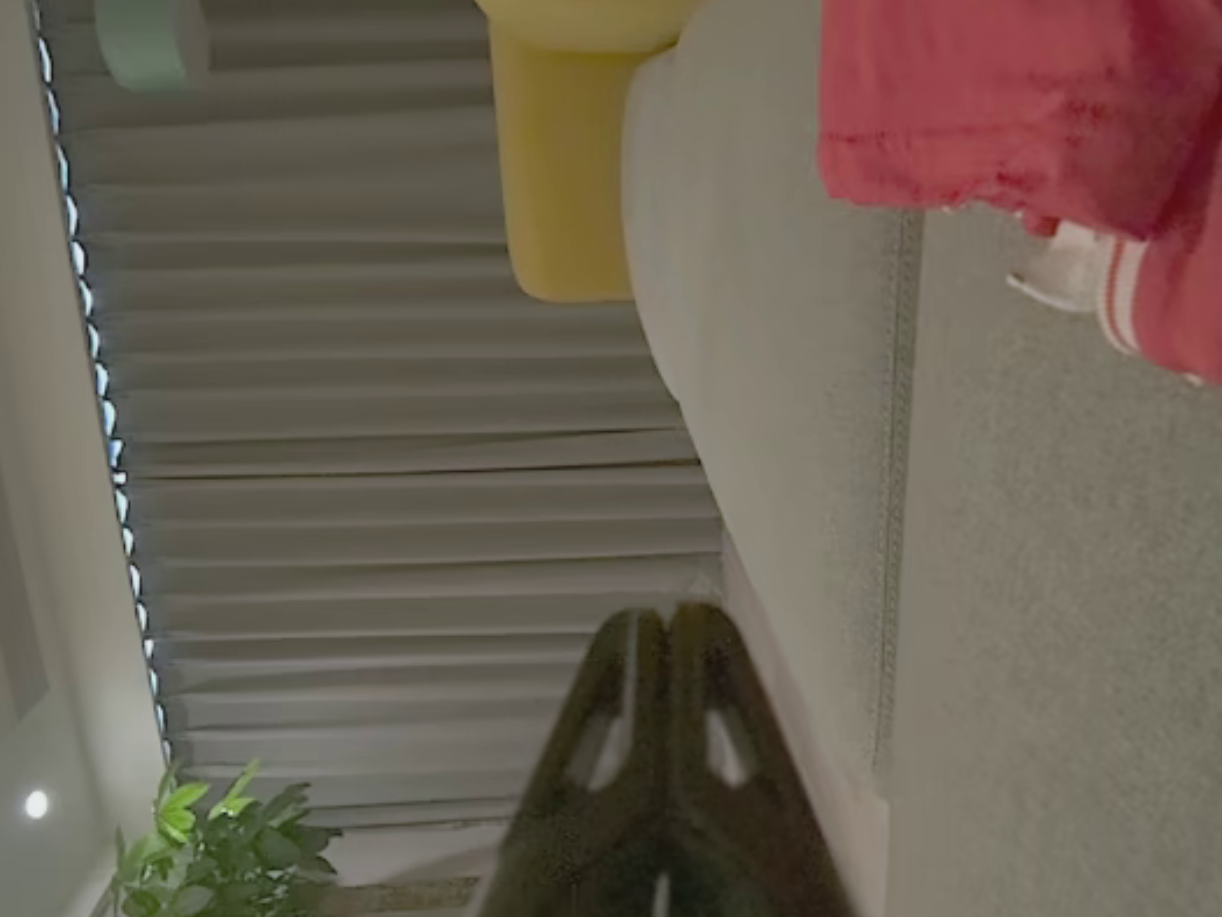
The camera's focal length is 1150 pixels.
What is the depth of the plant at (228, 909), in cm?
331.4
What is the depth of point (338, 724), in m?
4.145
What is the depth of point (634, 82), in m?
2.409
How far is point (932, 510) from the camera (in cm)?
36.1
